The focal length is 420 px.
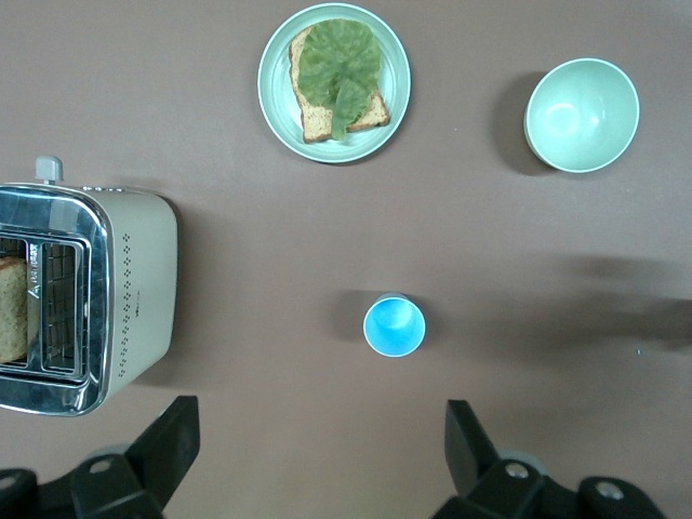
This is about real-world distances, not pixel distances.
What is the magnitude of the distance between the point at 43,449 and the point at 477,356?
0.691 metres

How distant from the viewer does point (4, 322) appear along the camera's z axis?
43.3 centimetres

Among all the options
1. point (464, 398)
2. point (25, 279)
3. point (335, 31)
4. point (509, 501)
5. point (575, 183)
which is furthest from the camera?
point (464, 398)

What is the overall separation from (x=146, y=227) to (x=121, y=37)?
280mm

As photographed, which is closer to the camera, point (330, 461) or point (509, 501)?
point (509, 501)

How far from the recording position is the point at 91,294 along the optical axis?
436 mm

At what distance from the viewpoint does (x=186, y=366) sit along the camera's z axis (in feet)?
2.068

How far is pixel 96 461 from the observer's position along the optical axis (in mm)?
105

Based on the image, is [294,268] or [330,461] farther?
[330,461]

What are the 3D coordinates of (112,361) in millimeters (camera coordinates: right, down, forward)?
(-262, 108, 462)

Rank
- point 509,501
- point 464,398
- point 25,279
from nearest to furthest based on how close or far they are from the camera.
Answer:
point 509,501 → point 25,279 → point 464,398

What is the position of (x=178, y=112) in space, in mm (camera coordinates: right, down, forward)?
(-236, -210, 578)

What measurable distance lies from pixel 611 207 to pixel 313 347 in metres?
0.465

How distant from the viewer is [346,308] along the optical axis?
0.610 m

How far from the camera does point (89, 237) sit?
427 millimetres

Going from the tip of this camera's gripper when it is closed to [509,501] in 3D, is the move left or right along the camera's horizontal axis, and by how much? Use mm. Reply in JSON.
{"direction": "right", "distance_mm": 46}

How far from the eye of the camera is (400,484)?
0.646 meters

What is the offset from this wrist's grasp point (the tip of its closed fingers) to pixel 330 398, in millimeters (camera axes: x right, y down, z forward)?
(-18, 140, 466)

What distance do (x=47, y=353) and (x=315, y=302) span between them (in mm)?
325

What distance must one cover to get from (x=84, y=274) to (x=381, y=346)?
0.352m

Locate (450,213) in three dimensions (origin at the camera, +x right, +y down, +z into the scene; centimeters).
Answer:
(14.1, -7.1, 58.5)

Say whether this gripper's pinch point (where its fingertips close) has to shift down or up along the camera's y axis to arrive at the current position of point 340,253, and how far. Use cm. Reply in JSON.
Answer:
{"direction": "up", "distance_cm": 7.7}

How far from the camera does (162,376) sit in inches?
24.97

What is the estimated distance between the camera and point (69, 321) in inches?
18.09

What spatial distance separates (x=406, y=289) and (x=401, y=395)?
16.1cm

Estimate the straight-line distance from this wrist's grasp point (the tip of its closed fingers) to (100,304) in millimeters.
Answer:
373

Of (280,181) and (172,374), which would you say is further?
(172,374)
